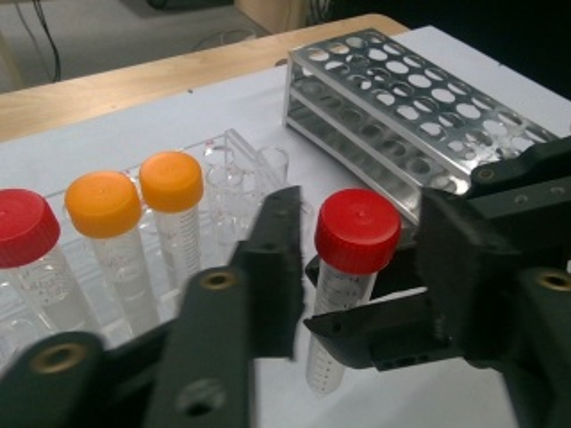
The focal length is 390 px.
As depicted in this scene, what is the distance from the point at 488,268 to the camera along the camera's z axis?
7.0 cm

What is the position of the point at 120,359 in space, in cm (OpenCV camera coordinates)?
(-2.7, 2.4, 6.7)

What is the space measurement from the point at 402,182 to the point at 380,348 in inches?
7.82

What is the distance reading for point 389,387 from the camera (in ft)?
0.69

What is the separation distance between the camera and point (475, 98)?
289 mm

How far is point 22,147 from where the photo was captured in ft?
1.03

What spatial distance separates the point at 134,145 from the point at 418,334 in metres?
0.29

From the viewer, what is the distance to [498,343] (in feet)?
0.25

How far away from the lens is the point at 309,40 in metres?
0.53

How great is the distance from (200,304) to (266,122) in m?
0.31

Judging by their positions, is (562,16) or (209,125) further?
(562,16)

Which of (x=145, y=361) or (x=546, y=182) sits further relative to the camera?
(x=546, y=182)

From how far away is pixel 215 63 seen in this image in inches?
18.38

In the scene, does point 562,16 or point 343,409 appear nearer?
point 343,409

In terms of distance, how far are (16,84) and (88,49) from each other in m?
0.44

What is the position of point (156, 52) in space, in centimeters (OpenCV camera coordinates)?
(-57.9, -73.0, 180.4)

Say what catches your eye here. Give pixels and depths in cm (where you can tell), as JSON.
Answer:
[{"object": "clear plastic rack", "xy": [238, 170]}, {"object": "ribbed red screw cap", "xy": [357, 230], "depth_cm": 9.6}, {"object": "red-capped tube", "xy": [8, 225], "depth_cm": 10.9}]

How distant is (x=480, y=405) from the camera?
20.8 cm
